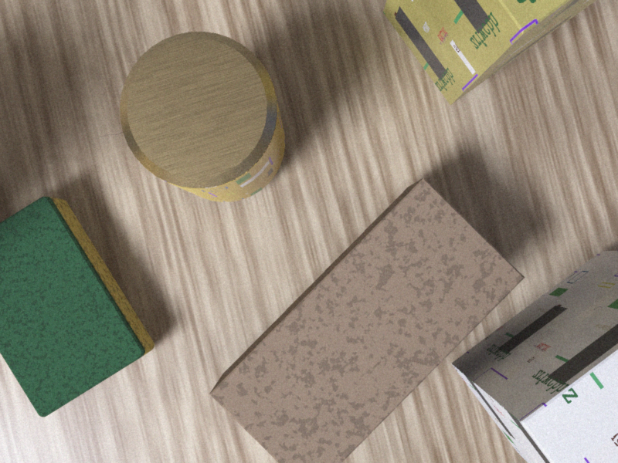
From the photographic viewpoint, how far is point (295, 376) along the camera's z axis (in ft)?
1.33

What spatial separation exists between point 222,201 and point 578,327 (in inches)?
7.82

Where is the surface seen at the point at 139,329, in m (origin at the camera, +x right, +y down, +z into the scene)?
(-0.091, 0.053, 0.454)

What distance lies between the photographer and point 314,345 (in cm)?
40.5

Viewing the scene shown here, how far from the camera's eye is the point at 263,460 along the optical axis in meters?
0.47

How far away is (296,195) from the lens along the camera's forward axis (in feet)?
1.54

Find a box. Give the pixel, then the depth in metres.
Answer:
(366,331), 0.405 metres

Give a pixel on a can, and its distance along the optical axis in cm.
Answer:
[204,116], 34.9 cm

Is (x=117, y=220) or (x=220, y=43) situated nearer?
(x=220, y=43)

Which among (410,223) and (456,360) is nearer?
(410,223)

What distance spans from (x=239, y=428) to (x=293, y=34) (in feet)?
0.73

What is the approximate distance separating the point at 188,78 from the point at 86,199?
0.15 metres

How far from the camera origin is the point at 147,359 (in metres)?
0.47

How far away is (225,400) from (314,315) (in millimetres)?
59

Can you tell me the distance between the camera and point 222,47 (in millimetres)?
350

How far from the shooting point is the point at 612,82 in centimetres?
47.2

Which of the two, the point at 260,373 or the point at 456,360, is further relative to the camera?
the point at 456,360

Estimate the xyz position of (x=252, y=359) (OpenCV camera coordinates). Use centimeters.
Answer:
(-2.7, 6.2, 40.4)

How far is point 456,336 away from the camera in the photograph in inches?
15.93
